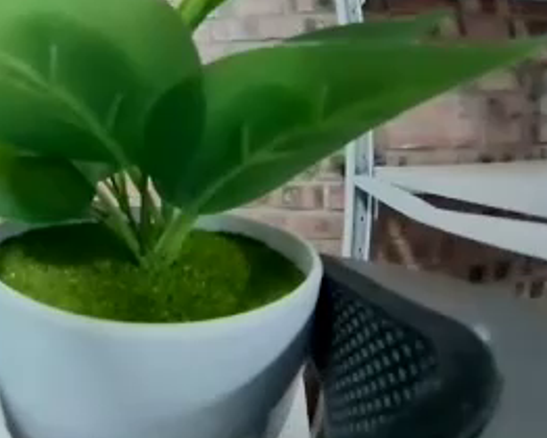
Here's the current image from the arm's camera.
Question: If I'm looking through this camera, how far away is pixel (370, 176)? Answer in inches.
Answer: roughly 24.4 inches

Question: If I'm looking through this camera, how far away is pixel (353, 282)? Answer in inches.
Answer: roughly 3.3 inches

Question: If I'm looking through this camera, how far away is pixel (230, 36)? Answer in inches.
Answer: roughly 24.3 inches

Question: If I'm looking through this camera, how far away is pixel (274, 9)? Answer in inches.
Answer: roughly 24.0 inches

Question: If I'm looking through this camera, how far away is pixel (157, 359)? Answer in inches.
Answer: roughly 2.2 inches

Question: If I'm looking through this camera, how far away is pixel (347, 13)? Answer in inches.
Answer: roughly 22.5 inches

